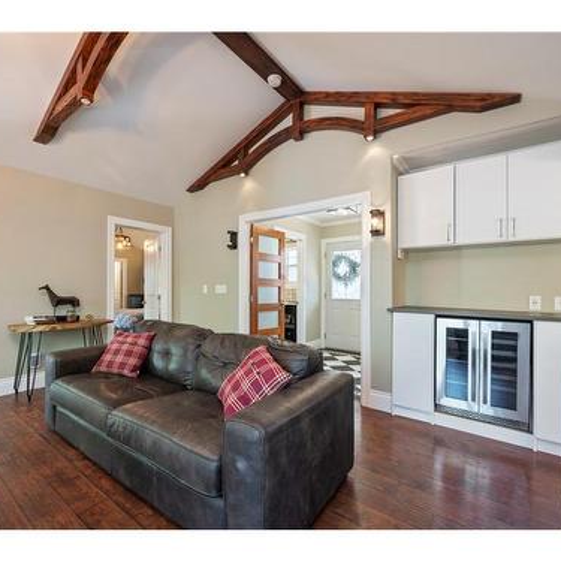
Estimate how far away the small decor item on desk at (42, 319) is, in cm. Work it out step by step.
Edges: (24, 319), (55, 318)
True size: about 34.5 cm
Size in the image = sqrt((55 - 24)^2 + (319 - 318)^2) = 31 px
Focal length: about 330 px
Distance = focal length * true size / size in the image = 330 * 34.5 / 31 = 367.3 cm
